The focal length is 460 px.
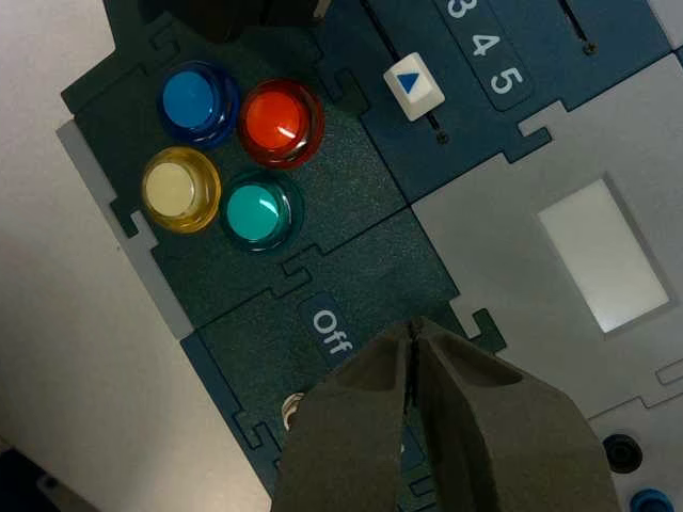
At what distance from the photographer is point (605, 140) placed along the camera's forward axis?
145 mm

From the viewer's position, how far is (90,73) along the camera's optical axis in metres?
0.185

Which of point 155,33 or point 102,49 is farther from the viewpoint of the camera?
point 102,49

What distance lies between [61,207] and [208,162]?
16.7 cm

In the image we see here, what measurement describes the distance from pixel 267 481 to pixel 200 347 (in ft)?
0.204

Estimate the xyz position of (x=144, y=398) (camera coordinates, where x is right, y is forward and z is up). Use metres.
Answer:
(-0.123, 0.294, -0.090)

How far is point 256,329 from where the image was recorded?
182 millimetres

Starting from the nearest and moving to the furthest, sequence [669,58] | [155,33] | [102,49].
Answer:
[669,58] < [155,33] < [102,49]

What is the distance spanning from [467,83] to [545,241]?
2.40 inches

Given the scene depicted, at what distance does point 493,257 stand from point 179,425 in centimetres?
22.9

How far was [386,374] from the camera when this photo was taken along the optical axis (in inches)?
3.72

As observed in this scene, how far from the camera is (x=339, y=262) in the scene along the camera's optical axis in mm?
171

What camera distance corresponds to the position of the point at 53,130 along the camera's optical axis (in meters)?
0.286

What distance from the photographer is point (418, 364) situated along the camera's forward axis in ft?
0.397

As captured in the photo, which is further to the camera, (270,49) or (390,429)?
(270,49)

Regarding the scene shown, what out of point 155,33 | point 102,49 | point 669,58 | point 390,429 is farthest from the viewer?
point 102,49

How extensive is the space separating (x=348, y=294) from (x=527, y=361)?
0.070 m

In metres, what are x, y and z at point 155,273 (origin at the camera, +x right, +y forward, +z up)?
(-0.075, 0.189, -0.007)

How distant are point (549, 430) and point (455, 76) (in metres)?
0.123

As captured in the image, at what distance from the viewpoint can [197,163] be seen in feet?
0.576

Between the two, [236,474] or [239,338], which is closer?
[239,338]

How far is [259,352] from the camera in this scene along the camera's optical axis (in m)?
0.183

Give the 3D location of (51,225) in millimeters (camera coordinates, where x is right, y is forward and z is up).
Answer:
(-178, 294, 19)
